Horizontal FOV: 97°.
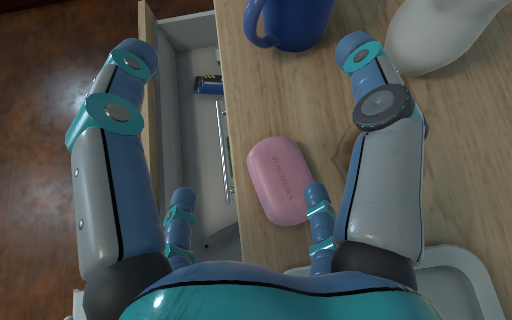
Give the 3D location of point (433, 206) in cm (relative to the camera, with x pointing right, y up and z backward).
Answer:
(17.4, -4.6, -22.3)

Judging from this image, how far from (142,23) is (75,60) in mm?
1081

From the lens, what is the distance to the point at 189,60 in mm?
649

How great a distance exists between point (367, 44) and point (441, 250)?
0.705 feet

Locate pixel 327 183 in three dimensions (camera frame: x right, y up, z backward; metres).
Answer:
(0.074, -0.024, -0.236)

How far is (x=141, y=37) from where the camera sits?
0.51 metres

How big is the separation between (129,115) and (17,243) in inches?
60.72

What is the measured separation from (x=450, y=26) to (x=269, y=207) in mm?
209

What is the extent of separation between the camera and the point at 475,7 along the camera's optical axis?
0.537ft

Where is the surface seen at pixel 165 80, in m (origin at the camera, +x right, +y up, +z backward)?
(-0.221, 0.194, -0.557)

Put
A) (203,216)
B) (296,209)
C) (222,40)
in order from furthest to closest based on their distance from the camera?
(203,216) → (222,40) → (296,209)

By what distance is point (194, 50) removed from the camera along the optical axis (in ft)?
2.15

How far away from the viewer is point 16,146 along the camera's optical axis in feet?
3.89

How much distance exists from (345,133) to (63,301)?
1375mm

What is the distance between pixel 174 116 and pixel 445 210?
555mm

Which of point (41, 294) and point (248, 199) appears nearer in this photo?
point (248, 199)

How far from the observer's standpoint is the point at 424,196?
22.6 cm

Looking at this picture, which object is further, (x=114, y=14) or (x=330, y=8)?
(x=114, y=14)

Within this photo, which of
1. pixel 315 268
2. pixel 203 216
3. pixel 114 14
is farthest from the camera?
pixel 114 14

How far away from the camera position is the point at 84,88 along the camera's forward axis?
122.5cm

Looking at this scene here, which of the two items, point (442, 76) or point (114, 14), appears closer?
point (442, 76)

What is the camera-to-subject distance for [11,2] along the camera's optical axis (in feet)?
4.33

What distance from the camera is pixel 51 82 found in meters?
1.25
